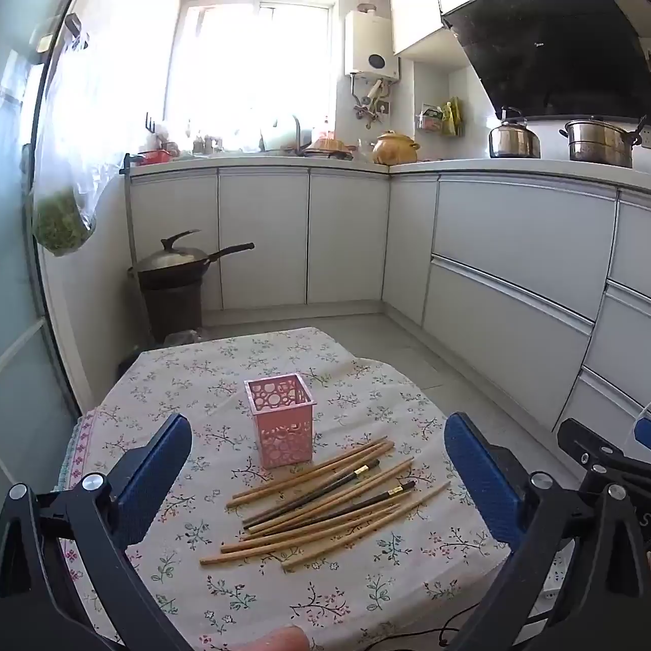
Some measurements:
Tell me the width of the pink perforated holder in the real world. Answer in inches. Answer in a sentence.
The pink perforated holder is roughly 3 inches across.
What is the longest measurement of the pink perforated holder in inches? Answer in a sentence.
In the real world, the longest dimension of the pink perforated holder is about 5 inches.
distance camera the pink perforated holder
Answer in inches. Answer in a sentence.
Seen from the camera, the pink perforated holder lies at a depth of 14 inches.
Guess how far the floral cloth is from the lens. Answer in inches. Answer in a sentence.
The camera sees the floral cloth at a depth of 9 inches.
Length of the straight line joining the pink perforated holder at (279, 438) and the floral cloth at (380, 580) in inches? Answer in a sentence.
distance from the pink perforated holder at (279, 438) to the floral cloth at (380, 580) is roughly 8 inches
